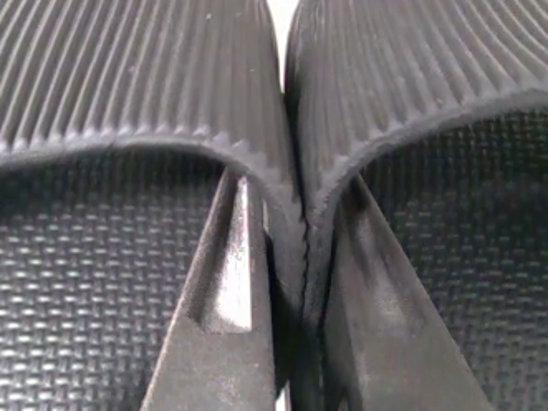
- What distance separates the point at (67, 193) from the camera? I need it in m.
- 0.114 m.
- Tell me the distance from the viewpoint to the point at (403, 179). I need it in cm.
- 12.0 cm.
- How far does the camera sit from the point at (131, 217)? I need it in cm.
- 11.4 cm.
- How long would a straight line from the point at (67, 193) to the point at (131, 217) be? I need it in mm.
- 15 mm.
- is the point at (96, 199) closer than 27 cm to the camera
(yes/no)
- Yes.
